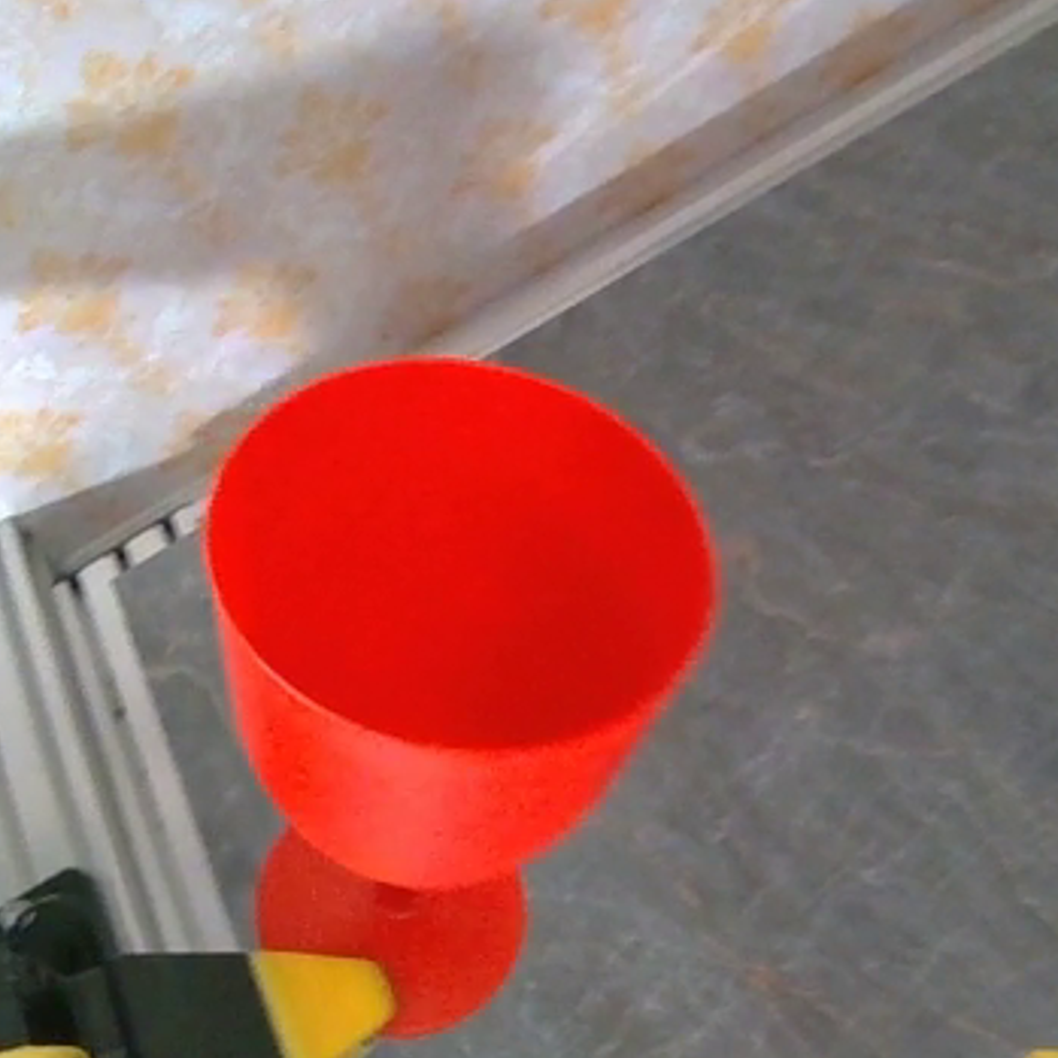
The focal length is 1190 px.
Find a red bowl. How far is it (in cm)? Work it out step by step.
Position in the image: (462, 565)
Edges: (284, 810), (576, 396)
Size in the image = sqrt((576 - 284)^2 + (810 - 396)^2) = 507 px
Actual size ≈ 9.1 cm
Distance = focal length * actual size / size in the image = 1190 * 9.1 / 507 = 21.4 cm
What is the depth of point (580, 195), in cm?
64.6
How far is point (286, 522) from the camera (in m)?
0.21
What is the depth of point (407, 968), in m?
0.31
